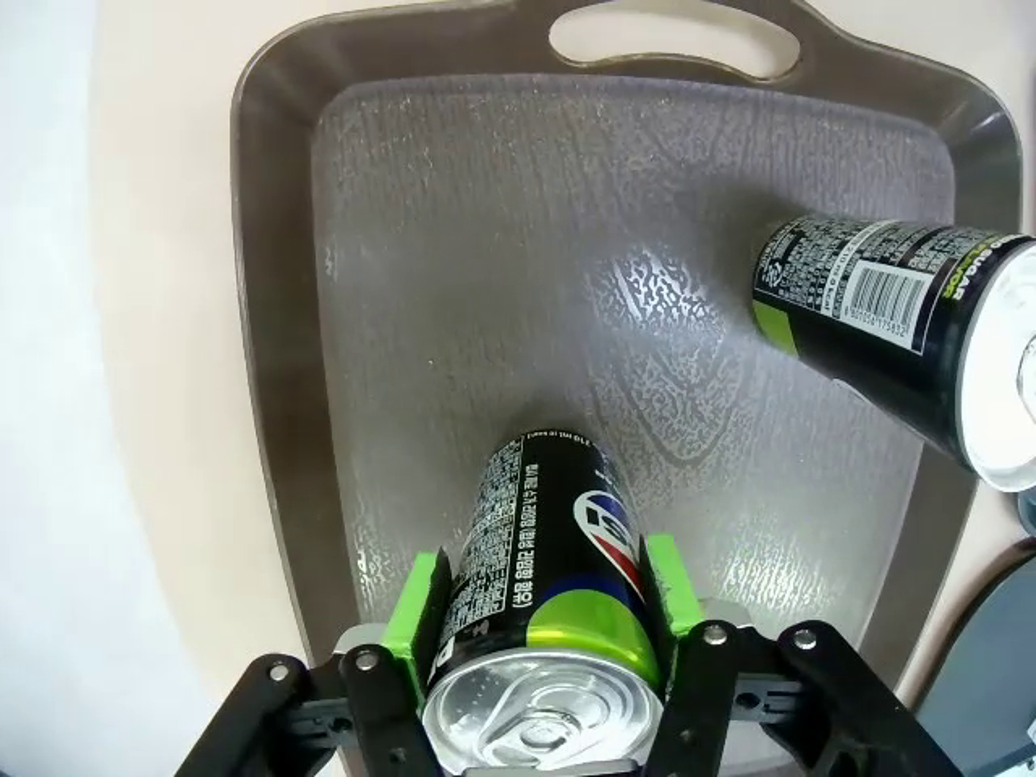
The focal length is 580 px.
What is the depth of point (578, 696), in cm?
9.8
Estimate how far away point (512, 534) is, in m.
0.132
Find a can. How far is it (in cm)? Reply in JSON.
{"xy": [544, 672], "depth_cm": 9.6}
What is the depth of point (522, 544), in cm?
12.7
